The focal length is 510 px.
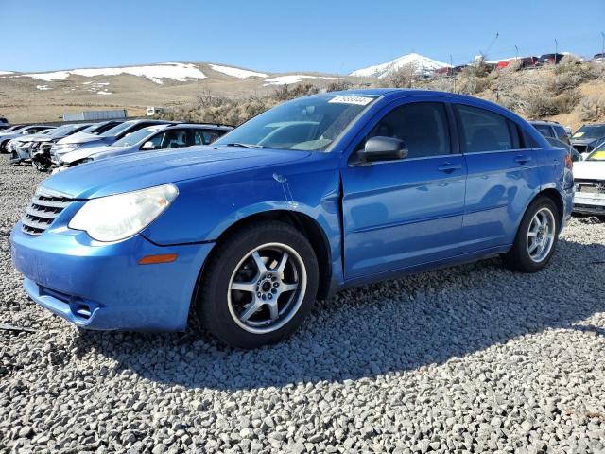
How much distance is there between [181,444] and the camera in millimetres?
2250

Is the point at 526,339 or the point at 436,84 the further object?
the point at 436,84

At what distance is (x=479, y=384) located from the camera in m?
2.81

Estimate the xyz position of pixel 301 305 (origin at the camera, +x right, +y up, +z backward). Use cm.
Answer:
(-1, -50, -323)

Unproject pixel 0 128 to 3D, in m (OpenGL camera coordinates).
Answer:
(-20.21, 6.61, -33.91)

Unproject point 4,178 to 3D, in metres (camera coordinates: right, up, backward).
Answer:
(-8.44, 1.38, -14.34)

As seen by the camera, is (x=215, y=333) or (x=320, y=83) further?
(x=320, y=83)

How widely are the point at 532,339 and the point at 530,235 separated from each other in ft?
5.65

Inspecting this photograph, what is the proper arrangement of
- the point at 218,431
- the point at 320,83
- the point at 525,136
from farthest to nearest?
the point at 320,83, the point at 525,136, the point at 218,431

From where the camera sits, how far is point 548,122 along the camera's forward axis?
12734mm

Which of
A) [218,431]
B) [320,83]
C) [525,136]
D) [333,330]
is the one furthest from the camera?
[320,83]

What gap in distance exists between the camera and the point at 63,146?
14.0m

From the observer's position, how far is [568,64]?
3325cm

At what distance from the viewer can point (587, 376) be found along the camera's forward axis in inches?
115

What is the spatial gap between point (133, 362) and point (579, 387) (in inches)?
99.4

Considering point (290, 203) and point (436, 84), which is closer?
point (290, 203)

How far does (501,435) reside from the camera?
93.0 inches

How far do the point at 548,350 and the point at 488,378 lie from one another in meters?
0.66

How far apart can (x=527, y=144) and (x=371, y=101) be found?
6.16 ft

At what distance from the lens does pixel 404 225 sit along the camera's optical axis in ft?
12.0

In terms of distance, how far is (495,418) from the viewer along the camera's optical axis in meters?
2.48

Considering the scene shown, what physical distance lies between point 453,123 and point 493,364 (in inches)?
79.9

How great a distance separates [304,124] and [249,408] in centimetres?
222
